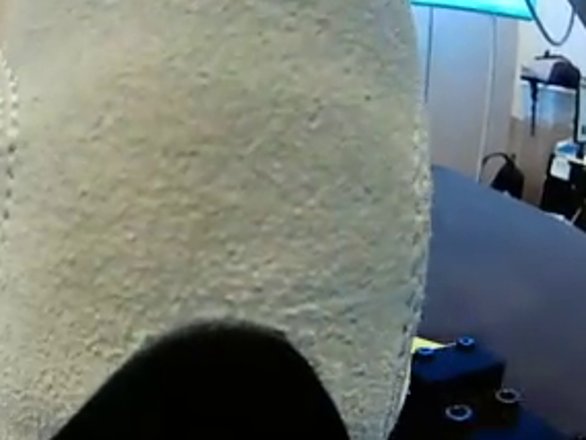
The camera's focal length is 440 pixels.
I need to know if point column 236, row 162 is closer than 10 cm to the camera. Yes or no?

yes

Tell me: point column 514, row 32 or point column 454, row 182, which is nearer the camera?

point column 454, row 182

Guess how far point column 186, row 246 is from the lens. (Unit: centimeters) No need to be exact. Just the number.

5

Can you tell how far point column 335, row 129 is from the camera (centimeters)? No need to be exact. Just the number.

5

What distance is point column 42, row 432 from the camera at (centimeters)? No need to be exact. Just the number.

5

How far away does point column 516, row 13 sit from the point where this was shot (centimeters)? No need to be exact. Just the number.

156

